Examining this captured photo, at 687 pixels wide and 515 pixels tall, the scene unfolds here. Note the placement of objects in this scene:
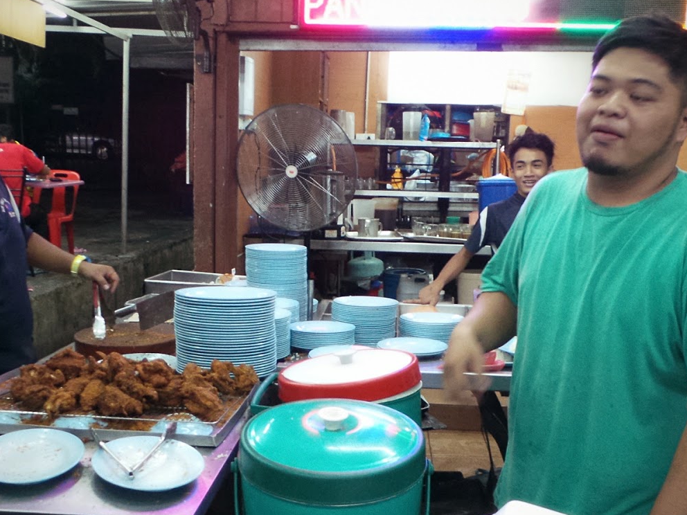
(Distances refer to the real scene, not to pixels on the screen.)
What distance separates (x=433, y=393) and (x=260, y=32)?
125 inches

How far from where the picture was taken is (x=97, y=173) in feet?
78.8

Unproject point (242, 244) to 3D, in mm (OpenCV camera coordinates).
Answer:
(-842, -111, 5472)

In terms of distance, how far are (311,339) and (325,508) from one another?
1525 mm

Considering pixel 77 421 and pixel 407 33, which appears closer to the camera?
pixel 77 421

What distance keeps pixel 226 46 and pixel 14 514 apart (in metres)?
3.95

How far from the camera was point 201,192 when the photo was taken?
5.00m

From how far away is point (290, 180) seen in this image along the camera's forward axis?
431cm

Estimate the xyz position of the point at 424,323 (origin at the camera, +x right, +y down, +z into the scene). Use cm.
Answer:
(39, 32, 314)

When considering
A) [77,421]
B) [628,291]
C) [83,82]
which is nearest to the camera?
[628,291]

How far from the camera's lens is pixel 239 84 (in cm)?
503

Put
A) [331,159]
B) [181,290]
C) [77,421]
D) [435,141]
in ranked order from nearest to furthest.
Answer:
1. [77,421]
2. [181,290]
3. [331,159]
4. [435,141]

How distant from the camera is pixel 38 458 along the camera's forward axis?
1.69 metres

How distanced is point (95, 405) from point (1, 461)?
365 mm

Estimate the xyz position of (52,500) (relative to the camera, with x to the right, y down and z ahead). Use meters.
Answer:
(-0.70, 0.59, 1.58)

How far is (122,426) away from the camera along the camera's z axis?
191cm

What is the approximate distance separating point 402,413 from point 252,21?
3.77 metres

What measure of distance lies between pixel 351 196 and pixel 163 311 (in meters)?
1.71

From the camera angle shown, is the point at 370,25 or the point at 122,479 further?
the point at 370,25

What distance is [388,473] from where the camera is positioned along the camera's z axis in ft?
4.46

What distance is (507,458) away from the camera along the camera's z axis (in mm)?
1704

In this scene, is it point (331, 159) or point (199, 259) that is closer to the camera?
point (331, 159)

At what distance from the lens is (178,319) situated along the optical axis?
7.82 ft
